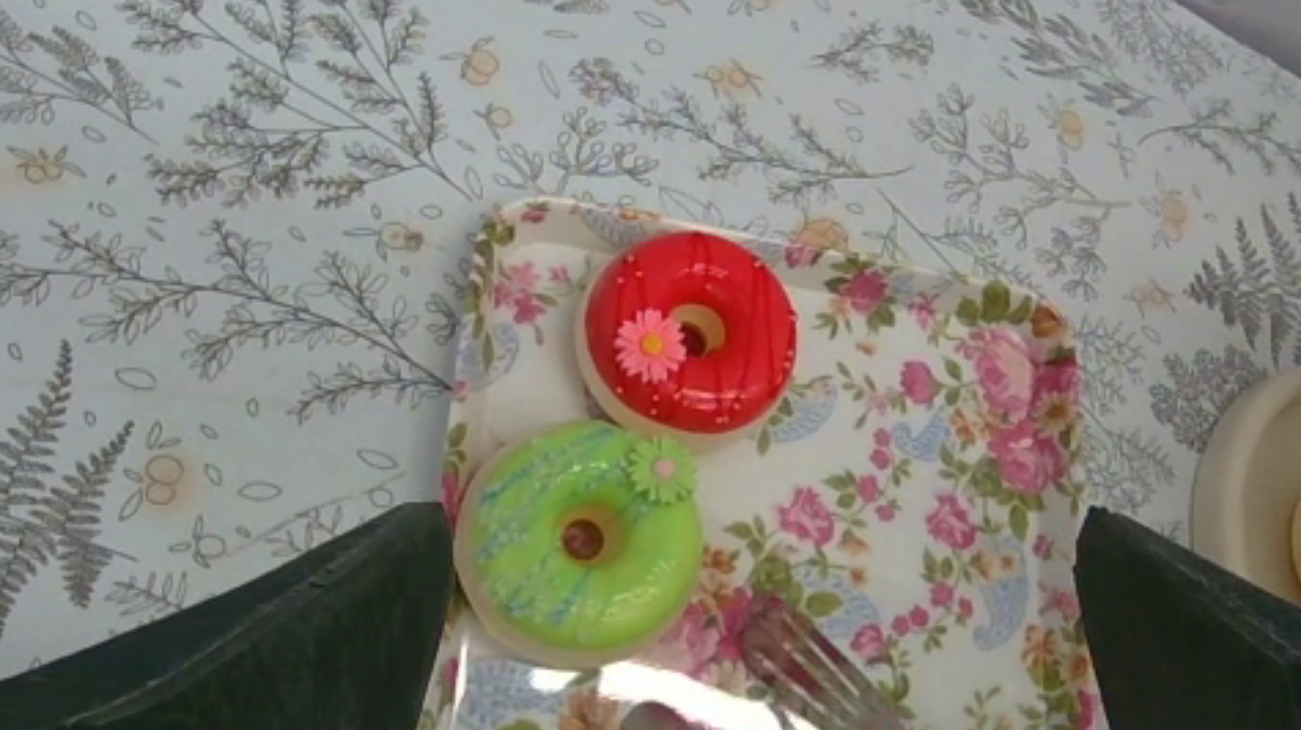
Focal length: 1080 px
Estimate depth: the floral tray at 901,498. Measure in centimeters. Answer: 36.3 cm
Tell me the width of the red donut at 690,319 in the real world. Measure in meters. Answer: 0.065 m
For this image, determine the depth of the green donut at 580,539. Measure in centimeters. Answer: 29.3 cm
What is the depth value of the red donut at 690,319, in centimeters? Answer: 32.7 cm
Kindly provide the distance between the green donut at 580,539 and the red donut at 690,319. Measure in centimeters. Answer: 7.6 cm
